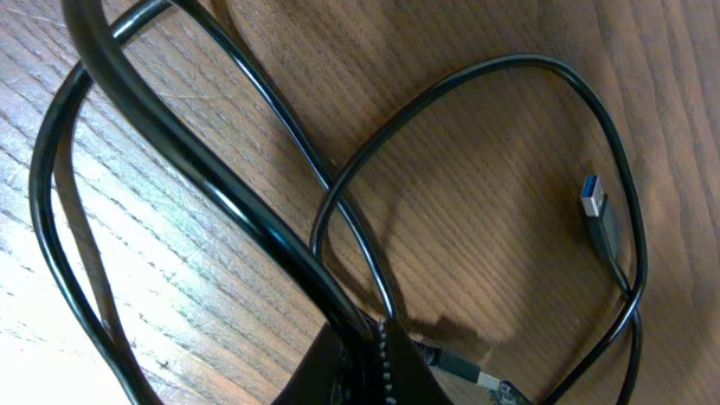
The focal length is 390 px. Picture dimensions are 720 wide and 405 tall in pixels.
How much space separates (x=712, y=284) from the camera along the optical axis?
20.5 cm

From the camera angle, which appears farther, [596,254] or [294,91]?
[596,254]

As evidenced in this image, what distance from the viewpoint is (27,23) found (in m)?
0.097

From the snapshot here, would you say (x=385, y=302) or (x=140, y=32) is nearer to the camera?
(x=140, y=32)

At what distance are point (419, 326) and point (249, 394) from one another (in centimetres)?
7.3

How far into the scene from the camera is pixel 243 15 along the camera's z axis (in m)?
0.108

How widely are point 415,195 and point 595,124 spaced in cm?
8.0

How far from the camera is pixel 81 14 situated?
0.210 feet

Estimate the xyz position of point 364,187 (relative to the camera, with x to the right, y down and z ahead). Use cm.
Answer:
(0.1, -0.5, 13.4)

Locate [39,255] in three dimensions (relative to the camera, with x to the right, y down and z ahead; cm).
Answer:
(-9.5, 1.6, 11.4)

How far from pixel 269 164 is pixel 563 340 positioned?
0.164 meters

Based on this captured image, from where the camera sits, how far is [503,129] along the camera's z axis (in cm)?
14.1

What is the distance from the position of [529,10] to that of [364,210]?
0.089 m

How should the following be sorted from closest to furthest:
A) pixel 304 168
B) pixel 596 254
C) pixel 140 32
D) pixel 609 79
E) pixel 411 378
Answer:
pixel 411 378 → pixel 140 32 → pixel 304 168 → pixel 609 79 → pixel 596 254

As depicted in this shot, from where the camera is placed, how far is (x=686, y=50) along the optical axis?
15.2cm

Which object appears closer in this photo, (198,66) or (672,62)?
(198,66)

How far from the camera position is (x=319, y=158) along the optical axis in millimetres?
125

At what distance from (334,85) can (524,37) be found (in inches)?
2.72

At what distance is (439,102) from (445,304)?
0.271 feet

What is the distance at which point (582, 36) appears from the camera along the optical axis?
0.138 metres

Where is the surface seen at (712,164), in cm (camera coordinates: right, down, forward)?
(16.5, -1.8, 17.6)

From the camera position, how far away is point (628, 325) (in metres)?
0.196

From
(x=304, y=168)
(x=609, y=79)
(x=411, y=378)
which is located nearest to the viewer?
(x=411, y=378)
